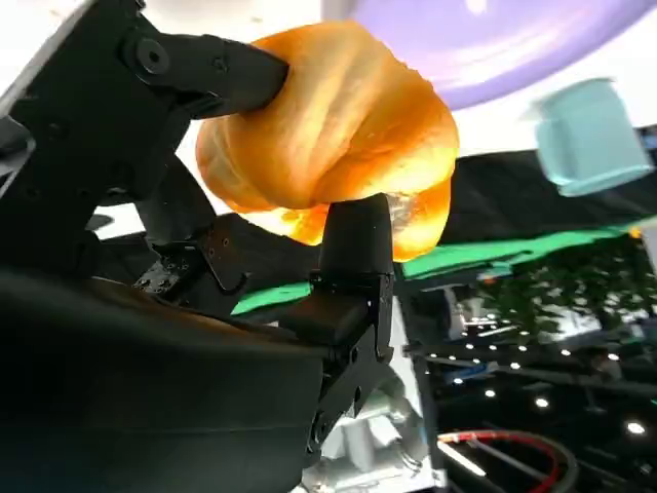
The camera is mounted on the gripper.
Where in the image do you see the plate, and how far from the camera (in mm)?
[492, 40], 276mm

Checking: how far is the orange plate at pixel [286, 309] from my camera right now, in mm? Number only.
no orange plate visible

